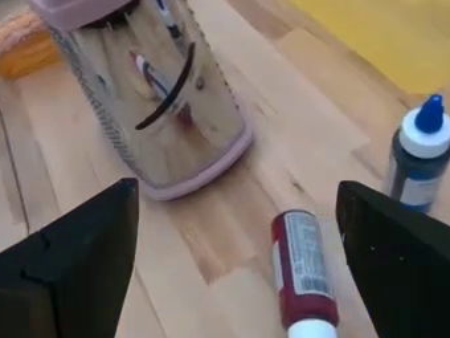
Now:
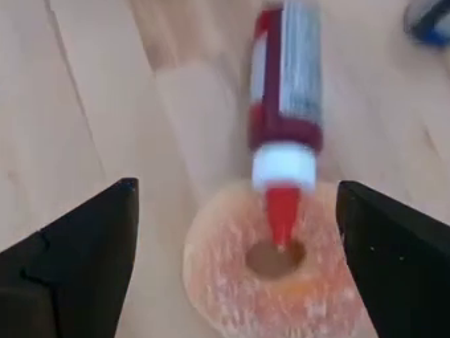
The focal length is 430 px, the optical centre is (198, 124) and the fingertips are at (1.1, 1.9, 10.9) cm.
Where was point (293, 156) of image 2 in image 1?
[316, 327]
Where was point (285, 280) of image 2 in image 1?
out of view
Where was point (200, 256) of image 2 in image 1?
out of view
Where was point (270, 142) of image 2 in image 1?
[298, 321]
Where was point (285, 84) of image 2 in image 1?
[296, 272]
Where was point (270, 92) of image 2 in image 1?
[287, 280]
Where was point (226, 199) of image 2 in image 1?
out of view
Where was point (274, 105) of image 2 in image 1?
[291, 289]
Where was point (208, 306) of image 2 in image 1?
out of view
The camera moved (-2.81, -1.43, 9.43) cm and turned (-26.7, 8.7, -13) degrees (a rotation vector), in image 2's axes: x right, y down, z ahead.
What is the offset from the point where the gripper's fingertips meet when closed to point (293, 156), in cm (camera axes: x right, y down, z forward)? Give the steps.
In image 1: (316, 327)
Lens distortion: small
With the camera's turn undone = (316, 327) rotated by (26.7, -8.7, 13) degrees = (218, 124)
Disparity in x = 218 - 293 = -75 px
Pixels from centre = 218 - 198 = 20 px
Depth = (focal length * move right - pixels from centre * move ahead) / disparity = (430 * (-2.81) - 20 * 9.43) / (-75) = (-1208.3 - 188.6) / (-75) = -1396.9 / (-75) = 18.6 cm
Right of the camera = (x - centre x) * depth / focal length = (293 - 198) * 18.6 / 430 = 4.1 cm
Down from the camera = (y - centre y) * depth / focal length = (156 - 124) * 18.6 / 430 = 1.4 cm
Offset = (right, down, depth) - fingertips = (4.1, 1.4, 18.6) - (1.1, 1.9, 10.9) = (3.0, -0.5, 7.7) cm
Would the fingertips close on that exact spot? no
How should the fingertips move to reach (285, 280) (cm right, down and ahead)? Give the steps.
In image 1: out of view, so can't triangulate
Depth: about 19.5 cm
Right of the camera = (x - centre x) * depth / focal length = (285 - 198) * 19.5 / 430 = 3.9 cm
Down from the camera = (y - centre y) * depth / focal length = (280 - 124) * 19.5 / 430 = 7.1 cm
Offset = (right, down, depth) - fingertips = (3.9, 7.1, 19.5) - (1.1, 1.9, 10.9) = (2.8, 5.2, 8.6) cm
Would the fingertips close on that exact spot? no
